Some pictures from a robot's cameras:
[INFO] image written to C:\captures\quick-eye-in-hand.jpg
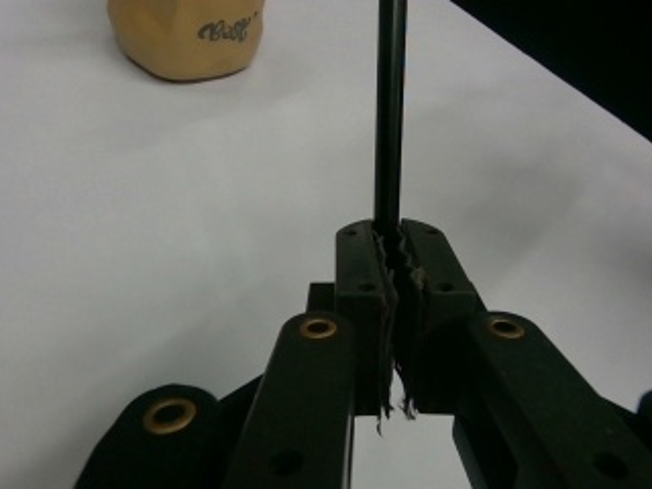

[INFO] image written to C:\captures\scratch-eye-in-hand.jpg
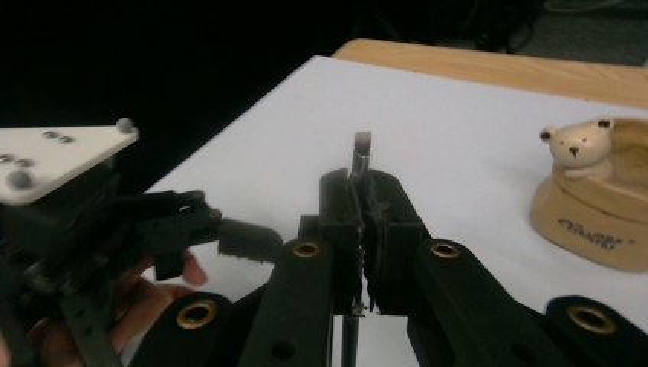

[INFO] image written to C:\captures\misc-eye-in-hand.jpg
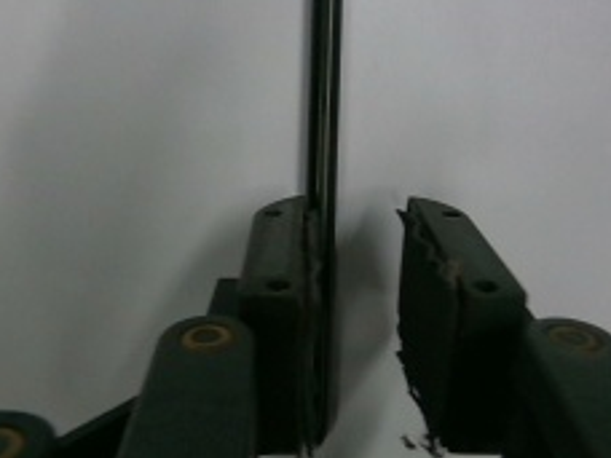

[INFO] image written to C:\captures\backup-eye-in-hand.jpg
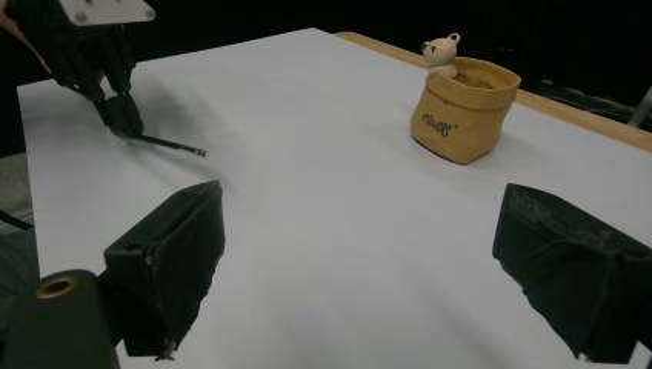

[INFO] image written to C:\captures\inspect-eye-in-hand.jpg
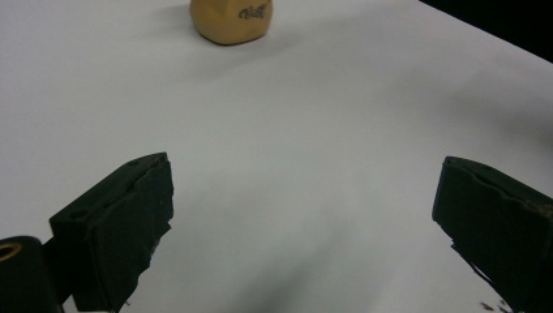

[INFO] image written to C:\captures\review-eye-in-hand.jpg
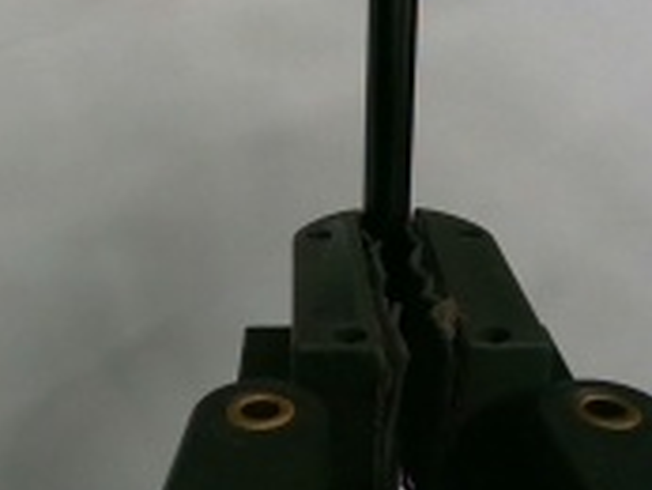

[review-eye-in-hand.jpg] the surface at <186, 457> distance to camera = 6.7 cm
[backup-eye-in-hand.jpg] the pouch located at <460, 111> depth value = 28.8 cm
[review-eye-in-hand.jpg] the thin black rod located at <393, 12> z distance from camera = 10.9 cm
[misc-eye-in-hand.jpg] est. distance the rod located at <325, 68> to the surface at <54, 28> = 5.1 cm
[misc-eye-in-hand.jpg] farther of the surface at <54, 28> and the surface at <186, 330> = The surface at <54, 28>
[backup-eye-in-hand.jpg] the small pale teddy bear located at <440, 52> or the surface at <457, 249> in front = The surface at <457, 249>
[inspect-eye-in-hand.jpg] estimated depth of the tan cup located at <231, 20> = 26.0 cm
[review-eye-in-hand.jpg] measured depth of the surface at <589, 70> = 35.0 cm
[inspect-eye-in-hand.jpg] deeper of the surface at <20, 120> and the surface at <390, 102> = The surface at <390, 102>
